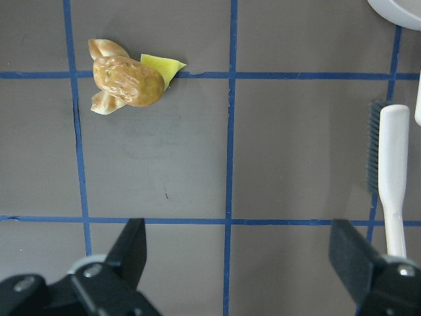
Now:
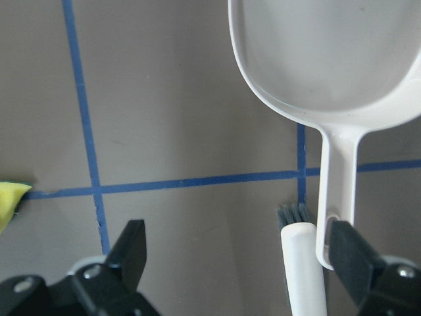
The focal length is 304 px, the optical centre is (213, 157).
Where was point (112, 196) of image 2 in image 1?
[243, 81]
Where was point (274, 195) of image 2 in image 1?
[368, 93]
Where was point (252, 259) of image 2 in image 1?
[343, 145]
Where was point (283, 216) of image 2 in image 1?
[374, 110]
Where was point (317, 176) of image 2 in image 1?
[404, 80]
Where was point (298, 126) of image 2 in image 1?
[395, 37]
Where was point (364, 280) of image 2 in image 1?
on the gripper
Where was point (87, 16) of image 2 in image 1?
out of view
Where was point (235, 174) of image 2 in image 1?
[340, 72]
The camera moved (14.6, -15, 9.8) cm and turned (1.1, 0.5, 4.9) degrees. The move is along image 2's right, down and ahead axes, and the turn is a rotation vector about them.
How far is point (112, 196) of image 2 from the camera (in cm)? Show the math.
Same point in image 1: (243, 81)
Lens distortion: small
Corrected for the turn = (243, 81) rotated by (-1.1, -0.5, -4.9) degrees = (234, 85)
Parallax in x = 234 − 112 = 122 px
Pixels from centre = 234 − 213 = 21 px
Depth = (focal length × move right − pixels from centre × move ahead) ÷ parallax = (304 × 14.6 − 21 × 9.8) ÷ 122 = (4438.4 − 205.8) ÷ 122 = 4232.6 ÷ 122 = 34.7 cm
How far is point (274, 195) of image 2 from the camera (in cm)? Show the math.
Same point in image 1: (368, 93)
Lens distortion: small
Corrected for the turn = (368, 93) rotated by (-1.1, -0.5, -4.9) degrees = (358, 87)
Parallax in y = 87 − 195 = -108 px
Pixels from centre = 87 − 157 = -70 px
Depth = (focal length × move down − pixels from centre × move ahead) ÷ parallax = (304 × (-15) − (-70) × 9.8) ÷ (-108) = (-4560 − (-686)) ÷ (-108) = -3874 ÷ (-108) = 35.9 cm
